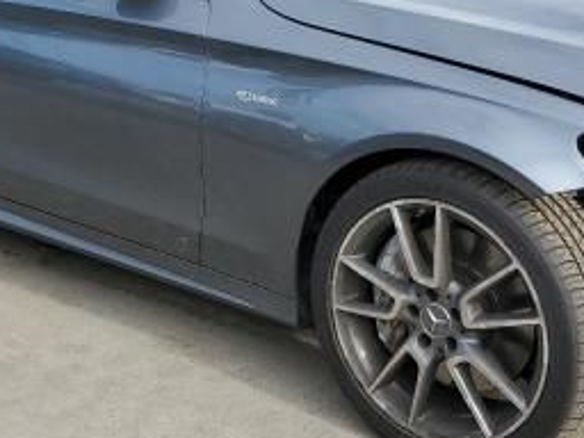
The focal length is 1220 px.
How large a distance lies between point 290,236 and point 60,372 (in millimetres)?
875

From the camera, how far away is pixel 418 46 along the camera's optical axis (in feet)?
9.64

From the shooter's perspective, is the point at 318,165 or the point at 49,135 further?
the point at 49,135

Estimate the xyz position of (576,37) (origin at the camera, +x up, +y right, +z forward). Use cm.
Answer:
(43, 67, 286)

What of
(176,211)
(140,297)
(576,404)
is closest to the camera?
(576,404)

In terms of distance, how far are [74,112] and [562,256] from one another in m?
1.58

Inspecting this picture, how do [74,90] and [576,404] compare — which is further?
[74,90]

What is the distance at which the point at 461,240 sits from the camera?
2.99 metres

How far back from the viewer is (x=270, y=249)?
3.27m

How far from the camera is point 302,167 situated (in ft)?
10.2

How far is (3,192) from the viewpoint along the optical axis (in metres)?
4.02

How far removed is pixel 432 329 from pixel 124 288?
1.47 metres

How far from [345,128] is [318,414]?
853mm

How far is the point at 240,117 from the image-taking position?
322 centimetres

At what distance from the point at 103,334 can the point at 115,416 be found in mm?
518

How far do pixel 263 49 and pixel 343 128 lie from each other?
345mm

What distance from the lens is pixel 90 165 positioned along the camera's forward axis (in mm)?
3649

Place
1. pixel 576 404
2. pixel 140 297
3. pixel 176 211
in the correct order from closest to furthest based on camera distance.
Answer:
pixel 576 404
pixel 176 211
pixel 140 297

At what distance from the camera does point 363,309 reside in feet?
10.3

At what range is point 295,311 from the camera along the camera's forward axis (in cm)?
331

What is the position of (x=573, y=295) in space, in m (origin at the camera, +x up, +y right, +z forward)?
(-0.17, 0.63, 2.75)

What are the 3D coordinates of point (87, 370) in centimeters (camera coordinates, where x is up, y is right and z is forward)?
(-44, -60, 362)

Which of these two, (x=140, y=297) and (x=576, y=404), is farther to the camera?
(x=140, y=297)
